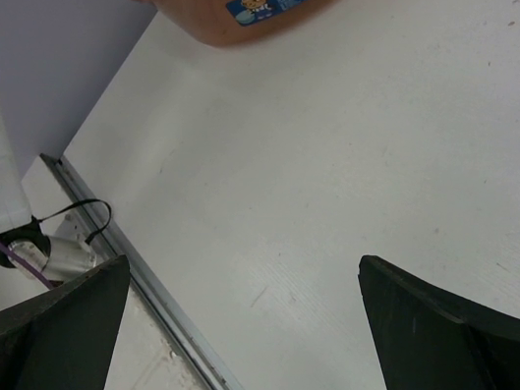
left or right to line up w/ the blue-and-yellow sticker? right
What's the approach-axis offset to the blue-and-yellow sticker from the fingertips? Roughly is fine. approximately 43 centimeters
